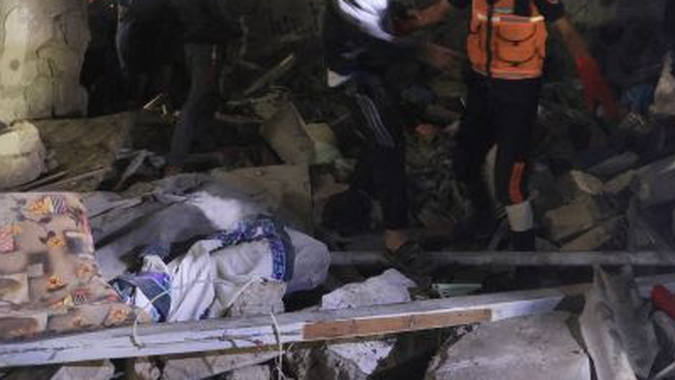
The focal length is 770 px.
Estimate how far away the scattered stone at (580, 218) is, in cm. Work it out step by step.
Opposite edges: (547, 232), (605, 203)
True span: about 38.4 cm
Apparent span = sqrt((605 - 547)^2 + (232 - 203)^2) = 65 px
Distance = focal length * true span / apparent span = 770 * 38.4 / 65 = 454.9 cm
